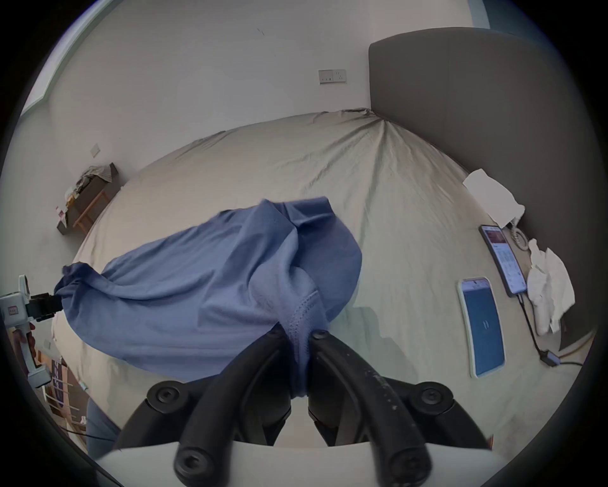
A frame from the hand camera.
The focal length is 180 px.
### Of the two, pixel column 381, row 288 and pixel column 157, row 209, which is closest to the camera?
Should be pixel column 381, row 288.

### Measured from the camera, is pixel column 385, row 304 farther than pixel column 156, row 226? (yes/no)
no

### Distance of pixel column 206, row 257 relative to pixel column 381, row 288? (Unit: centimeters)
About 27.4 cm, straight-line.

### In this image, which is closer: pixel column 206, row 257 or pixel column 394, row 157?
The nearer one is pixel column 206, row 257.

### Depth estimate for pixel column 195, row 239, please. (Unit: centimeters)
Around 30.6 cm.

